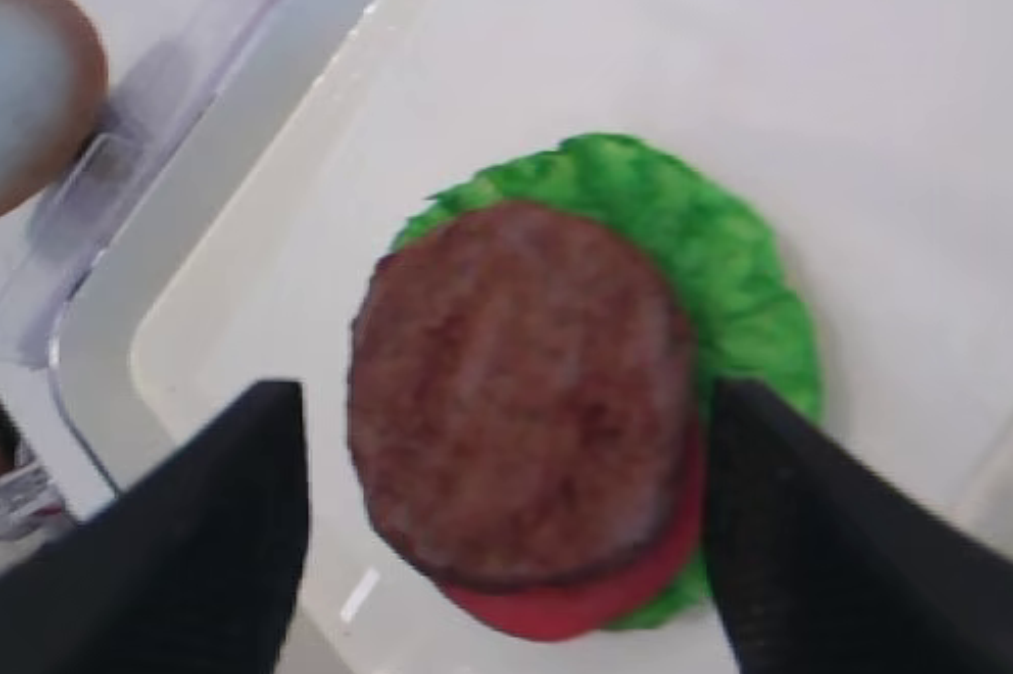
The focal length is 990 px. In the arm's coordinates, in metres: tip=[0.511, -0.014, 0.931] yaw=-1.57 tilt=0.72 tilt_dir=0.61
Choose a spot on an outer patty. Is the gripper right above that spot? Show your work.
Outer patty: pixel (487, 454)
Spot straight below the gripper: (758, 440)
Error right in the image ~ -0.053 m
Error up in the image ~ -0.004 m
Image right, in the arm's axes = (cos(yaw), sin(yaw)) = (cos(-1.57), sin(-1.57)) = (0.001, -1.000)
Image up, in the arm's axes = (-sin(yaw), cos(yaw)) = (1.000, 0.001)
Move = error right * image right + error up * image up = -0.053 * (0.001, -1.000) + (-0.004) * (1.000, 0.001) = (-0.004, 0.053) m
New position = tip + move = (0.511, -0.014) + (-0.004, 0.053) = (0.507, 0.039) m
Length of the move = sqrt((-0.004)**2 + 0.053**2) = 0.053 m
Lined up (within 0.02 m)? 0.053 >= 0.02, so no
